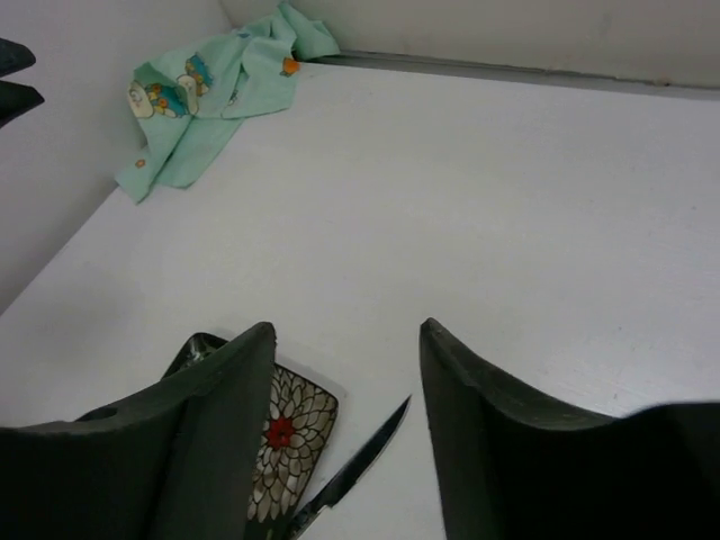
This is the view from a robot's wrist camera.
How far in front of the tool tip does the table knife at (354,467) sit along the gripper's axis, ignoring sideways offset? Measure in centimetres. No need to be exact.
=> About 3 centimetres.
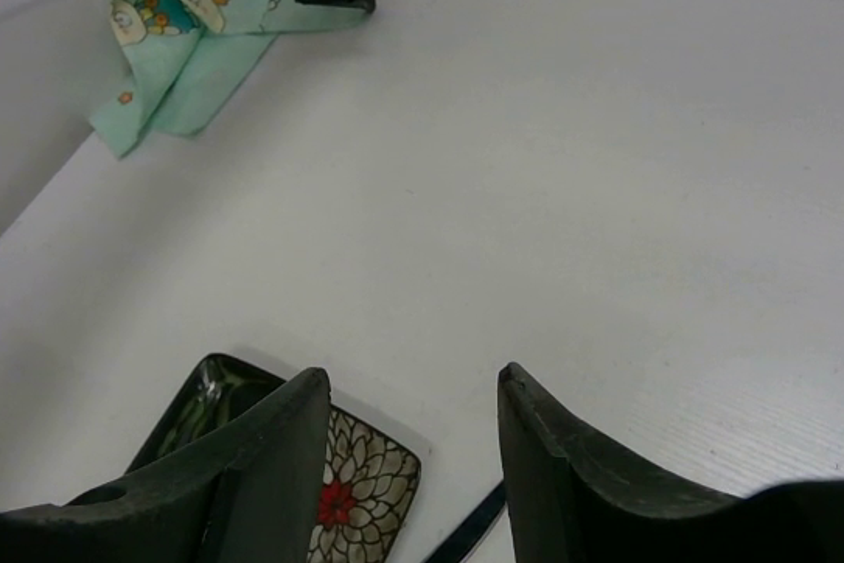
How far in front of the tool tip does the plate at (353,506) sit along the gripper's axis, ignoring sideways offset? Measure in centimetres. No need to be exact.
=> About 6 centimetres.
